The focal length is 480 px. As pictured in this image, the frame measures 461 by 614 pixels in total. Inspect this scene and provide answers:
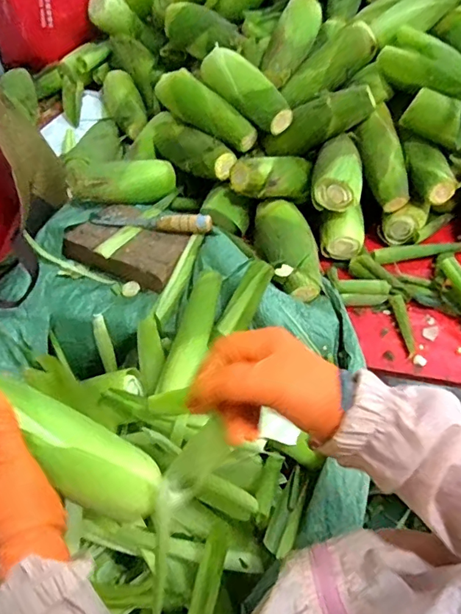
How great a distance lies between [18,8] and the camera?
3.287ft

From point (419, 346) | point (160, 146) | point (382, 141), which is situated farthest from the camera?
point (160, 146)

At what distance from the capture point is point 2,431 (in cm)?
37.4

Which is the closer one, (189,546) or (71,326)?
(189,546)

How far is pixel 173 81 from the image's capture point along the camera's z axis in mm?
817

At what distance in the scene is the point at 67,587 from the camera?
1.133 ft

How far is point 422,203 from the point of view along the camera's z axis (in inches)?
30.38

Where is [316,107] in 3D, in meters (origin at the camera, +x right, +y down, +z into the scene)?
(0.139, -0.323, 0.772)

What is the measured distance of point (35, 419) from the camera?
399mm

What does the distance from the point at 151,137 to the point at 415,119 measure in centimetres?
45.8

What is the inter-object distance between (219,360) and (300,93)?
63.9cm

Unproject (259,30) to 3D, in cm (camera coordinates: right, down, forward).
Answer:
(5.5, -52.5, 90.6)

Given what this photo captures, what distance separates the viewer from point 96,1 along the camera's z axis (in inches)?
40.63

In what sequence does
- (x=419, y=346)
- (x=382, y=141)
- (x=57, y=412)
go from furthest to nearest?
(x=382, y=141) → (x=419, y=346) → (x=57, y=412)

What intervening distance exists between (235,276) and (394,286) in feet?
0.816

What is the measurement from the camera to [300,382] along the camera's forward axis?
33.6cm

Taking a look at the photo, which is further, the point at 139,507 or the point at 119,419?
the point at 119,419

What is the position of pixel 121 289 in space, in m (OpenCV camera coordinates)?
(-0.173, -0.027, 0.752)

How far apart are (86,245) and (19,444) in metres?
0.419

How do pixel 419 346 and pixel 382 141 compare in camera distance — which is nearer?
pixel 419 346

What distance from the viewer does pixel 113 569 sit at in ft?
2.389

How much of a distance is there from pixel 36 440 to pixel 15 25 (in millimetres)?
1011

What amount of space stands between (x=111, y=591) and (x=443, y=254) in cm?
69.0
